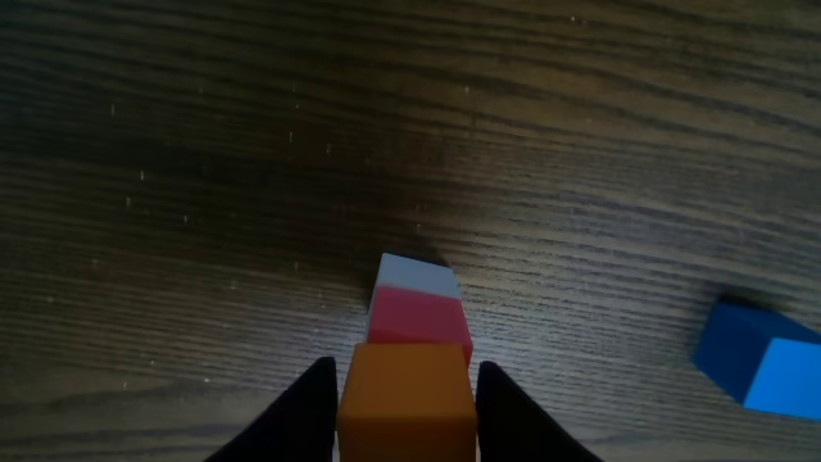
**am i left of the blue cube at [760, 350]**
yes

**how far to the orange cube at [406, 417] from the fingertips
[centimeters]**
2.2 cm

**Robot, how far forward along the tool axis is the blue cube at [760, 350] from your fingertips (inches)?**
1.4 in

